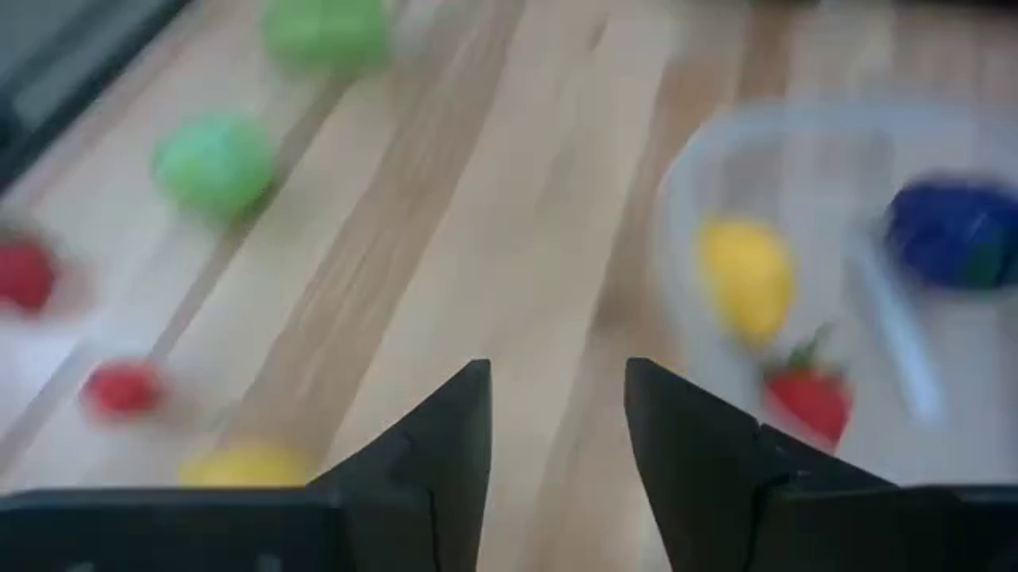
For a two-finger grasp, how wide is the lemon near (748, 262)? around 3.2 centimetres
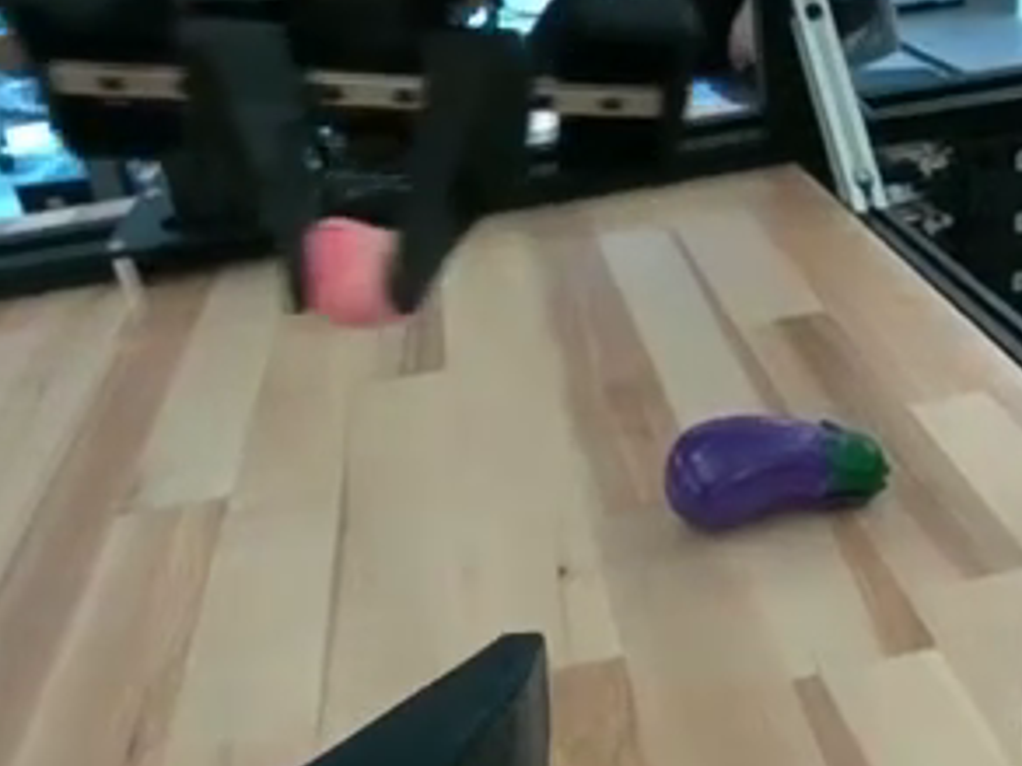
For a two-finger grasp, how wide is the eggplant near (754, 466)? around 3.4 centimetres
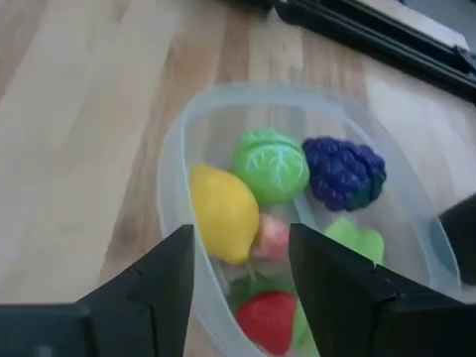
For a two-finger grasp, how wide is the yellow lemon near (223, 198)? around 3.3 centimetres
